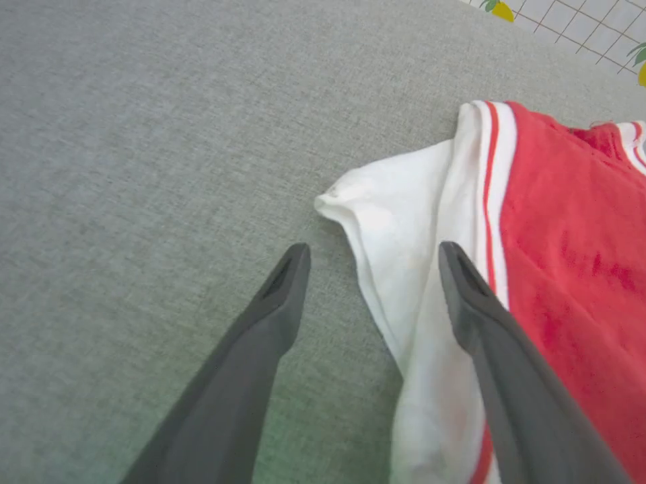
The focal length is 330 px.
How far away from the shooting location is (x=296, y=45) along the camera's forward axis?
170 mm

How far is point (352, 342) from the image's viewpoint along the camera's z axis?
0.107 m

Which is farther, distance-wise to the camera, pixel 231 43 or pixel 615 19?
pixel 615 19

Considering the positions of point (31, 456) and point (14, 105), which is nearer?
point (31, 456)

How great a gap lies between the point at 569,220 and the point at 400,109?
9.2 cm

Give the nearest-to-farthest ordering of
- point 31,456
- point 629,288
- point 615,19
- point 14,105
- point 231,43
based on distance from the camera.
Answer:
point 31,456, point 629,288, point 14,105, point 231,43, point 615,19

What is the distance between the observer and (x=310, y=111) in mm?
148

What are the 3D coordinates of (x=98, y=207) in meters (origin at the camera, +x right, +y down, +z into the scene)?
(-0.077, -0.012, 0.121)

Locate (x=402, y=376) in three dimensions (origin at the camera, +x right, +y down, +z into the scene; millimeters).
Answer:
(25, 43, 103)

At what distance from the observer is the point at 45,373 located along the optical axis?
100 millimetres

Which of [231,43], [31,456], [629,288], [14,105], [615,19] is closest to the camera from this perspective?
[31,456]

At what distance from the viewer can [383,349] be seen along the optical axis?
107mm

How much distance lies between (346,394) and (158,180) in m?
0.100

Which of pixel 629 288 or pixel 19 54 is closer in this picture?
pixel 629 288

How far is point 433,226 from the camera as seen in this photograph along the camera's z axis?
0.406 ft

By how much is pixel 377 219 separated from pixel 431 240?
0.075ft

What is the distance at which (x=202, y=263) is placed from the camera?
4.52 inches

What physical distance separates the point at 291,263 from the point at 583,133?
166 mm

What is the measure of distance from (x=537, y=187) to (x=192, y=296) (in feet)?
0.463

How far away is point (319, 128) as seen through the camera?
0.144 meters

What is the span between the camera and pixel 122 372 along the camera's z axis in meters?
0.101

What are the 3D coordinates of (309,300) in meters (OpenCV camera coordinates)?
(-0.004, 0.019, 0.112)

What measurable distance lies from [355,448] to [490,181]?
107 mm
